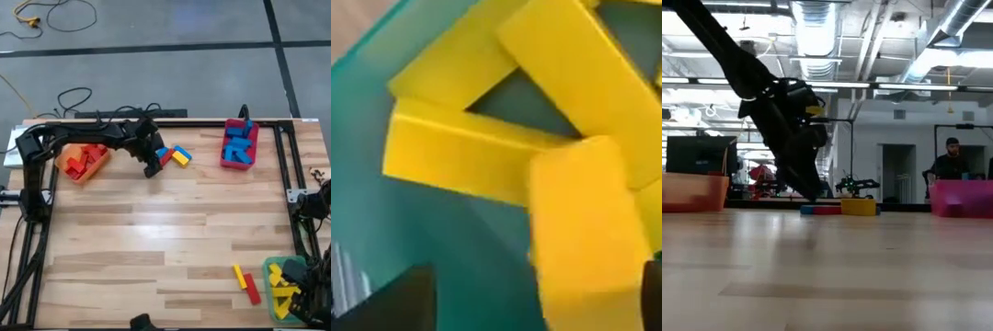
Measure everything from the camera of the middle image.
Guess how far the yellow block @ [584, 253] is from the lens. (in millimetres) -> 136 mm
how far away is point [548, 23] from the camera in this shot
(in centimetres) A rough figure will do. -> 16 cm
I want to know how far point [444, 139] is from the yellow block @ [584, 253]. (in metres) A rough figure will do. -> 0.06 m
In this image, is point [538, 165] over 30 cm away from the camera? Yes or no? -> no
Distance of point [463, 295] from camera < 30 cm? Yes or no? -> yes
